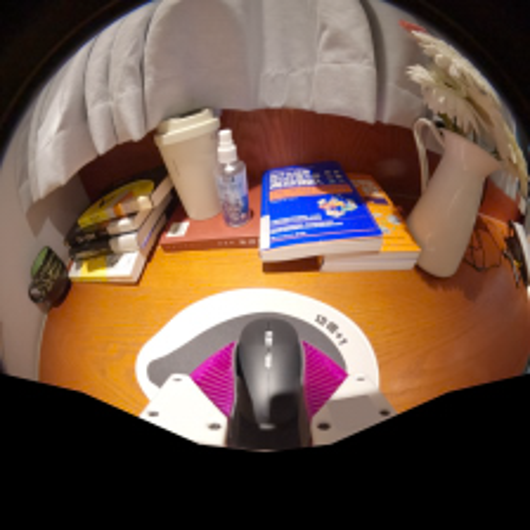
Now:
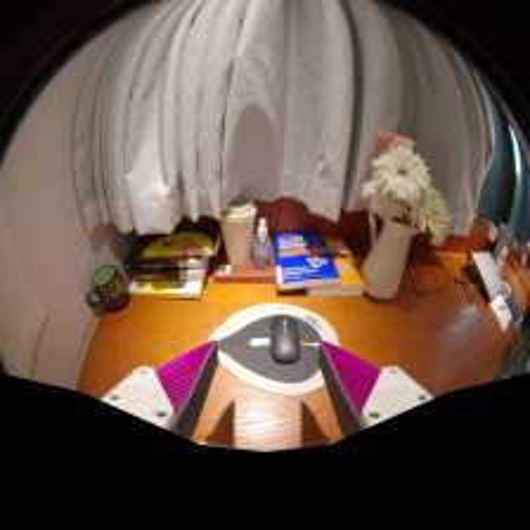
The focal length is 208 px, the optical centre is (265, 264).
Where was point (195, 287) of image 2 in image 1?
[129, 263]
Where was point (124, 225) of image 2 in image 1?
[34, 193]
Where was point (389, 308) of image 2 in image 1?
[451, 294]
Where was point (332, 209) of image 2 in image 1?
[360, 98]
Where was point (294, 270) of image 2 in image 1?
[295, 223]
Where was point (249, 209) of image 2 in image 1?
[201, 118]
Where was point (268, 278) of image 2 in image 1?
[247, 238]
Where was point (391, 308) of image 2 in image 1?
[453, 294]
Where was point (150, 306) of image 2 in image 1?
[85, 296]
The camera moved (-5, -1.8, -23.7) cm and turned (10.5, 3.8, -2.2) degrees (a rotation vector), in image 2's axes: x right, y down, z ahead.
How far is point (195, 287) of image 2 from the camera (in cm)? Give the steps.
Match in image 1: (129, 263)
Lens distortion: too large to triangulate
Estimated depth ~ 47.9 cm
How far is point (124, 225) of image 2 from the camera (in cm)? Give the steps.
Match in image 1: (34, 193)
Lens distortion: too large to triangulate
Estimated depth ~ 34.6 cm
